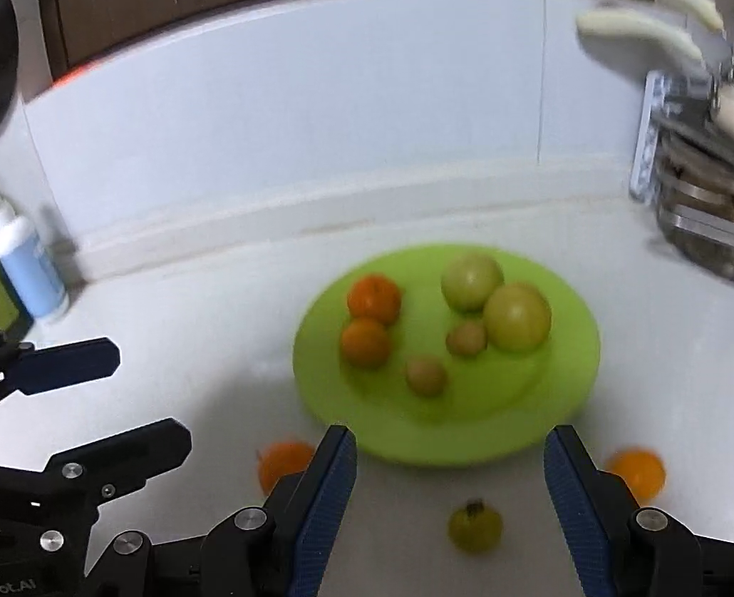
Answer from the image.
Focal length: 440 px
depth from camera for the surface at (321, 474)
Measure in cm. Number only.
9.8
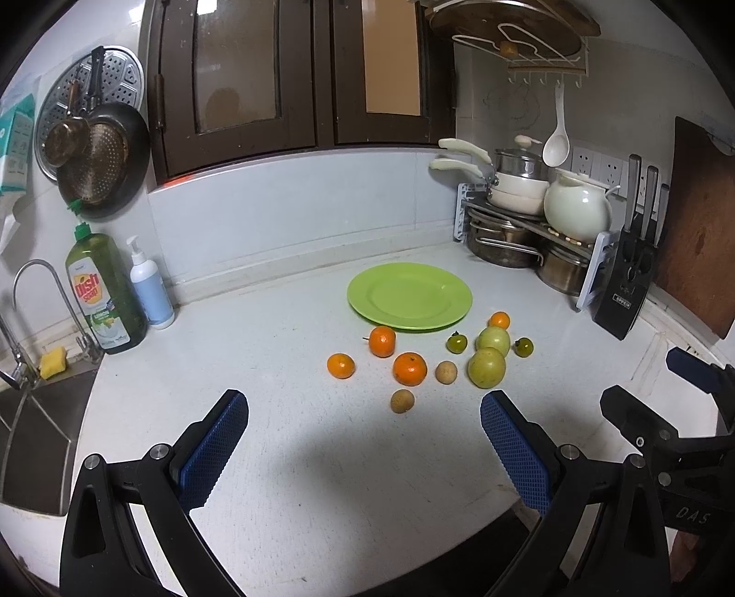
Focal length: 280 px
depth from camera for the surface at (150, 250)
Measure in cm. Number only.
44.9
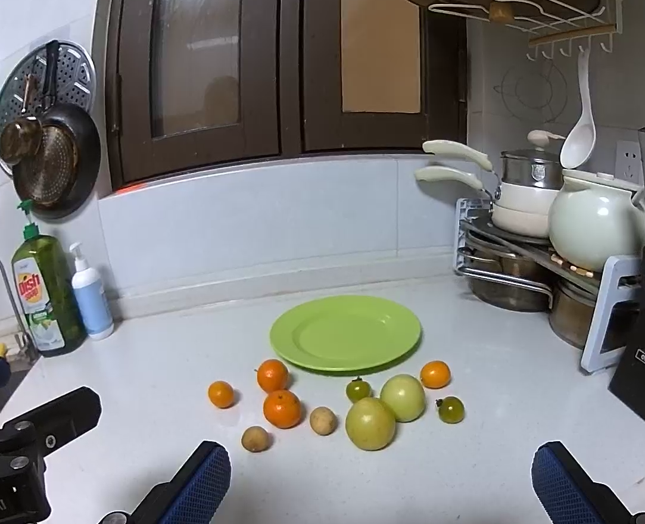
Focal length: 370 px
depth from camera for the surface at (314, 378)
Measure in cm. Number only.
45.4
